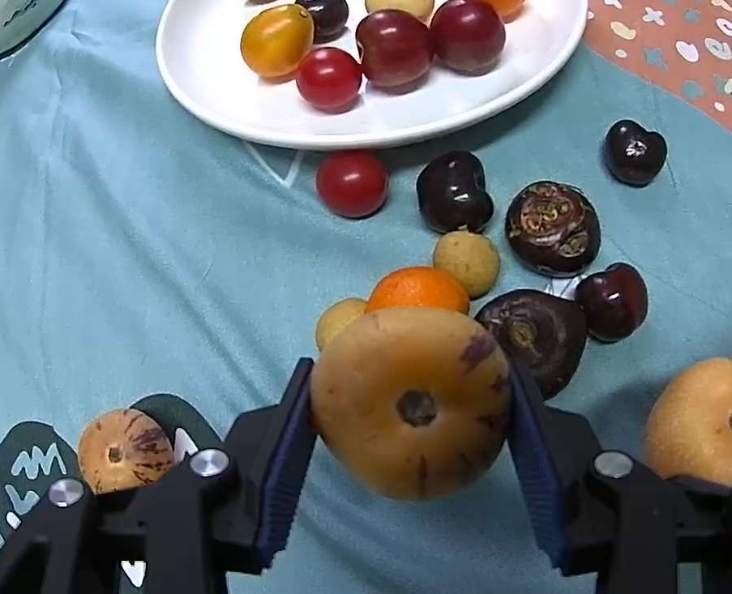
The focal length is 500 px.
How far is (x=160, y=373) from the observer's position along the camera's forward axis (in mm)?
210

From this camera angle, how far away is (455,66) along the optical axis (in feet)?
0.759

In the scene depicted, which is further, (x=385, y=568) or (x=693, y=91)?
(x=693, y=91)

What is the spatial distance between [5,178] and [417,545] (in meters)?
0.329

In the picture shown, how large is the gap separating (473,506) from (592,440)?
0.105 m

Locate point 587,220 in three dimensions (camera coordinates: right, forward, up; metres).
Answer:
(0.091, 0.189, 0.030)

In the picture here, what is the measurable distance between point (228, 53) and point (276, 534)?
273 mm

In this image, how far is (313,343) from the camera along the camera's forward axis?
0.207 m

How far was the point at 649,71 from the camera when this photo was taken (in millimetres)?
231

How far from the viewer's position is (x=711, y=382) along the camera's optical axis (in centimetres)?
11.2

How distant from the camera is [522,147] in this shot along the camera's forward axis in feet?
0.737

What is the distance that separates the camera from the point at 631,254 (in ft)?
0.663

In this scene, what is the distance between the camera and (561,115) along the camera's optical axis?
22.9 centimetres

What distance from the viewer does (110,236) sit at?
23.9 cm

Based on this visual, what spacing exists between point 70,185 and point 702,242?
0.347m

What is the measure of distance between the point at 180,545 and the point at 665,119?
28.0 cm

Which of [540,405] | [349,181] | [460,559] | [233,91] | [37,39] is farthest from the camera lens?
[37,39]

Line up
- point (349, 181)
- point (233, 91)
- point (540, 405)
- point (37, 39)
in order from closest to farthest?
1. point (540, 405)
2. point (349, 181)
3. point (233, 91)
4. point (37, 39)

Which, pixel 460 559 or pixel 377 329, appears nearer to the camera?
pixel 377 329

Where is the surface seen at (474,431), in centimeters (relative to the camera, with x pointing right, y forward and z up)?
(2.2, 10.0, -2.8)

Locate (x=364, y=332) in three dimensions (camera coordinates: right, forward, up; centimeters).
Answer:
(0.0, 10.4, -0.7)

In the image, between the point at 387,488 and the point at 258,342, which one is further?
the point at 258,342

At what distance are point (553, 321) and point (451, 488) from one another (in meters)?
0.096
